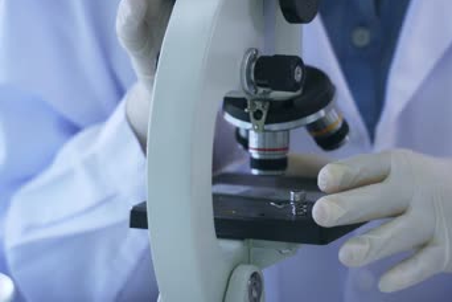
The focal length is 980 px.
### depth of the objective lens located at column 268, row 151
A) 70.3 cm
B) 48.5 cm
A

### depth of the microscope stage
A) 66.7 cm
B) 96.5 cm
C) 139.5 cm
D) 46.2 cm
A

### depth of the white latex glove located at column 430, row 213
A) 40.1 cm
B) 244.9 cm
C) 133.9 cm
D) 73.3 cm
D

### depth of the point at column 372, row 85
A) 171.7 cm
B) 533.7 cm
C) 97.4 cm
D) 302.7 cm
C

### depth of the point at column 68, row 160
A) 91.8 cm
B) 888.7 cm
C) 195.6 cm
D) 416.9 cm
A

### depth of the point at column 414, row 113
A) 93.7 cm
B) 47.9 cm
A

### What's the distance from my viewpoint to the point at column 443, row 203?
A) 41.6 cm
B) 75.0 cm
B

